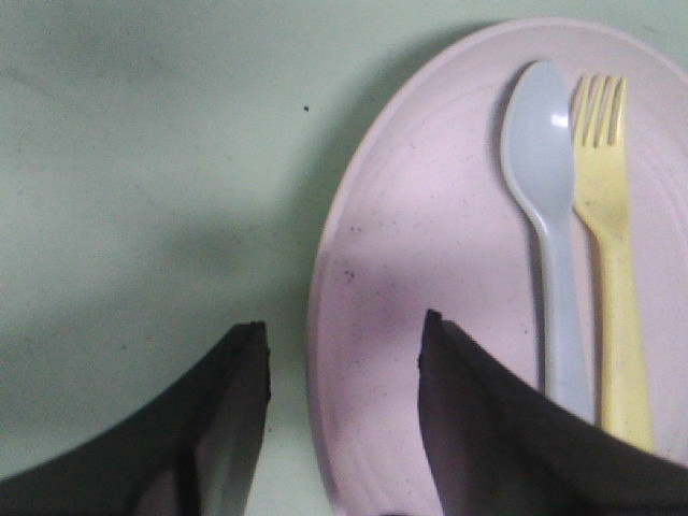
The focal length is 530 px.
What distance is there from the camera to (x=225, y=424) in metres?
0.085

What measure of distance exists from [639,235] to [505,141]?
7.9 centimetres

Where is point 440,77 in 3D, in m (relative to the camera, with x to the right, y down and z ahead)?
(0.029, -0.047, 0.158)

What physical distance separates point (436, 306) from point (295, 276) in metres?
0.048

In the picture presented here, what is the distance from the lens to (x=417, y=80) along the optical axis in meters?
0.153

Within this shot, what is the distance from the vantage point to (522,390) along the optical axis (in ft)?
0.281

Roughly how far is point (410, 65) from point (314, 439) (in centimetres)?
11.9

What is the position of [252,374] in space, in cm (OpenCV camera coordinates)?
(-1.8, 2.8, 10.5)

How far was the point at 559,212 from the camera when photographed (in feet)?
0.609

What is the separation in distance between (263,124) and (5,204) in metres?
0.068

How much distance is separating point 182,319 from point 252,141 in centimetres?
5.3

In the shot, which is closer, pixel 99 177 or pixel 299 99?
pixel 99 177

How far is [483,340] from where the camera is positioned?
7.00 inches

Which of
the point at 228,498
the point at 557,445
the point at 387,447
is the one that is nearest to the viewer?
the point at 557,445

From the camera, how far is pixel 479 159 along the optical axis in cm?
17.8

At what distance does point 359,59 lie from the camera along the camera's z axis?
16.8cm

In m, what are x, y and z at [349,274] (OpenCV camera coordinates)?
(0.002, 0.012, 0.156)

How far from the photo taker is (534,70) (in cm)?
17.8

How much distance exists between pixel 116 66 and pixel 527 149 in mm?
128

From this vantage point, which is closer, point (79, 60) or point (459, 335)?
point (459, 335)

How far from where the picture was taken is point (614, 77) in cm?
19.2

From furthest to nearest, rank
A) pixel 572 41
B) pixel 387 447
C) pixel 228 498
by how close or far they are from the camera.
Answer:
pixel 572 41
pixel 387 447
pixel 228 498

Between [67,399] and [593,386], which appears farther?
[593,386]
